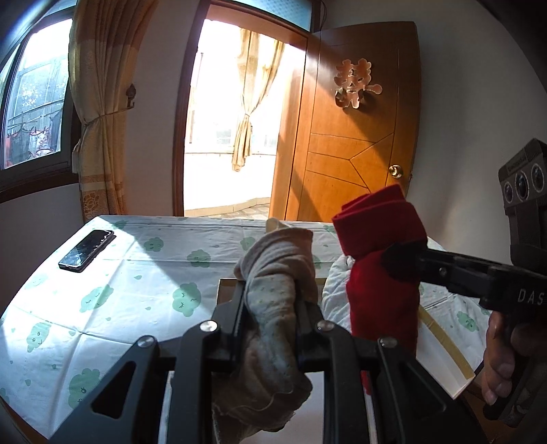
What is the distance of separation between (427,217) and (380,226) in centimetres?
91.4

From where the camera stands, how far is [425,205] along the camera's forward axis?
0.735m

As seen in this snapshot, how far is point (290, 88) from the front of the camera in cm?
113.4

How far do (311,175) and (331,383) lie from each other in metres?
1.165

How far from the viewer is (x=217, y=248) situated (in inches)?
14.71

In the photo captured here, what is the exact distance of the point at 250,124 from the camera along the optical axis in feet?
7.809

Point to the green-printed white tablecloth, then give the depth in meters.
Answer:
[103, 283], 0.229 meters

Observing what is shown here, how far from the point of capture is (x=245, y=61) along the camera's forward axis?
6.263 ft

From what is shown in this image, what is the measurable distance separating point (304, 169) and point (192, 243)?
943 millimetres

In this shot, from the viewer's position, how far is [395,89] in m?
0.627

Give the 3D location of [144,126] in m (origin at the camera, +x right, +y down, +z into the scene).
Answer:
(-0.519, -0.450, 0.686)

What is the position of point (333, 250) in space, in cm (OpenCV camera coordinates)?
(13.5, 3.4, 42.0)

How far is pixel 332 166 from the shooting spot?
3.300 ft

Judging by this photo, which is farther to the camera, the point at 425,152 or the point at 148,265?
the point at 425,152

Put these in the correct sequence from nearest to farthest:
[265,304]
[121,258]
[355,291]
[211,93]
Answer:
[265,304] < [355,291] < [121,258] < [211,93]

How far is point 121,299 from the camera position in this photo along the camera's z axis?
0.708ft

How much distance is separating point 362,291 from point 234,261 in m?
0.261

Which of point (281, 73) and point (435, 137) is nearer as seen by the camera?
point (435, 137)
